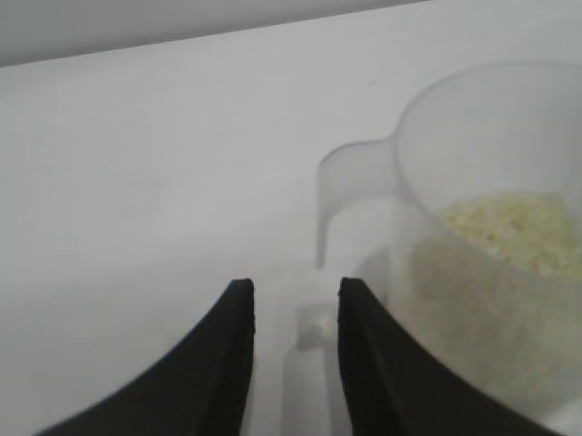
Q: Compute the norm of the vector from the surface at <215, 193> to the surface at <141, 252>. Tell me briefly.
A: Somewhere around 1.7 inches.
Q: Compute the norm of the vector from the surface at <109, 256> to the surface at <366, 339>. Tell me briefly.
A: Somewhere around 5.6 inches.
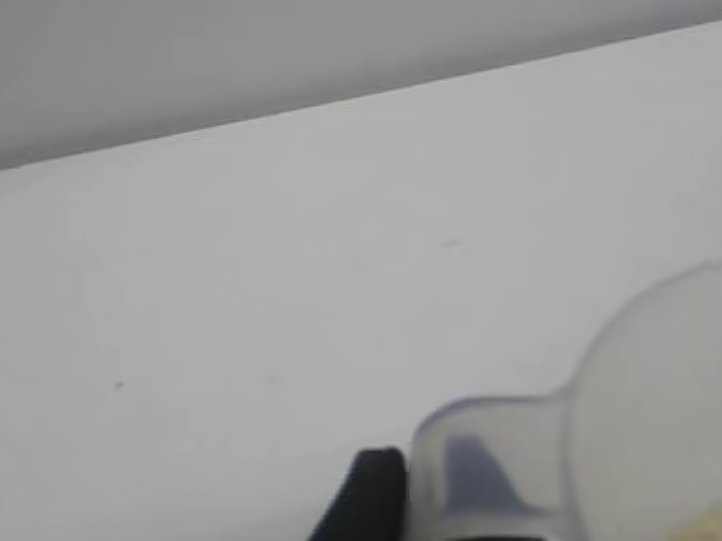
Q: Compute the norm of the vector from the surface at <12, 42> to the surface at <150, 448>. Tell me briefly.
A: Somewhere around 6.3 inches.
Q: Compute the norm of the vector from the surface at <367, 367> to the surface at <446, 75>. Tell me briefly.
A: Somewhere around 6.0 inches.
